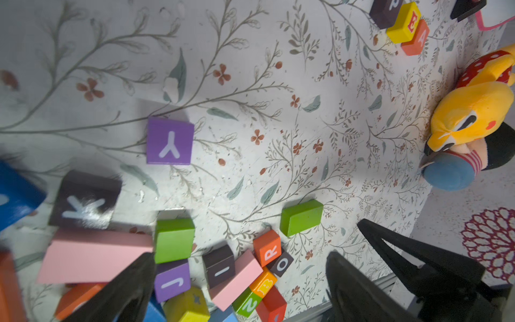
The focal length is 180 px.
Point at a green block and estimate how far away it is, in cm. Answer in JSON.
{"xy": [301, 217], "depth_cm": 22.2}
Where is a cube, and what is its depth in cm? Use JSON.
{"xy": [219, 260], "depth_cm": 17.8}
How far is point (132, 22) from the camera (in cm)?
11.0
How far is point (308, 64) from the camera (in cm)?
18.3
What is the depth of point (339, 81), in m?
0.211
